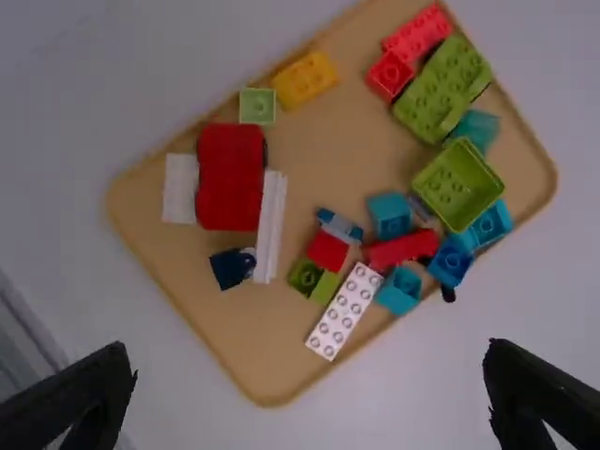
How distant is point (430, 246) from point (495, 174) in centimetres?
8.5

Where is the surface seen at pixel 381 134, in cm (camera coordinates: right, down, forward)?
(7.1, -9.2, 35.9)

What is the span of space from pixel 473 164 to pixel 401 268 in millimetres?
115

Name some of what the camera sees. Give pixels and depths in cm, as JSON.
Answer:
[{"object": "rectangular wood-look tray", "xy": [258, 360], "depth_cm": 35.8}]

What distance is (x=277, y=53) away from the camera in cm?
35.4

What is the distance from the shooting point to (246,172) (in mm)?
324

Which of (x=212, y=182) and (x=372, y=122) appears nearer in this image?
(x=212, y=182)

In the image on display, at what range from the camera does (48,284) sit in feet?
1.13

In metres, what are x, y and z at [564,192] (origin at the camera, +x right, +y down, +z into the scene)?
(0.266, -0.037, 0.376)

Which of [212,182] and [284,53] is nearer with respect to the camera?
[212,182]

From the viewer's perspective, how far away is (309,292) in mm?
343

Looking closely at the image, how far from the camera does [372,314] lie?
1.184 feet

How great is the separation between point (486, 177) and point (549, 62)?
160mm

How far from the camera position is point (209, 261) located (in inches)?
12.72

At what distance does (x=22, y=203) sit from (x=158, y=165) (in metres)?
0.13

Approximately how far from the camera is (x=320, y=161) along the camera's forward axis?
35.6 cm

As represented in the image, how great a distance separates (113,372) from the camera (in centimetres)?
8.6
